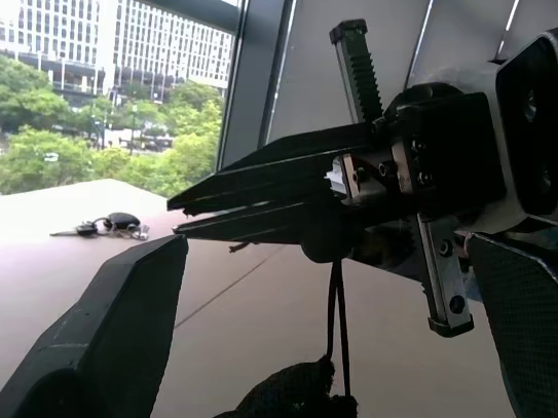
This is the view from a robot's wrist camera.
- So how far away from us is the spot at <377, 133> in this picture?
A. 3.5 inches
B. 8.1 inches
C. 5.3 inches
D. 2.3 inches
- C
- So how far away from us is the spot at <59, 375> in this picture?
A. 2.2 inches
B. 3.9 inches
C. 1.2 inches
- A
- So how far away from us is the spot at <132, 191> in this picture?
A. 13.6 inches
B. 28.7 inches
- B
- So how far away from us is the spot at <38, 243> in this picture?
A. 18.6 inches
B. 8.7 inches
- A
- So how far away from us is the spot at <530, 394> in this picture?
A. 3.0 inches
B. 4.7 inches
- A
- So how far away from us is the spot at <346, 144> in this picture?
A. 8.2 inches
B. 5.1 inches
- B
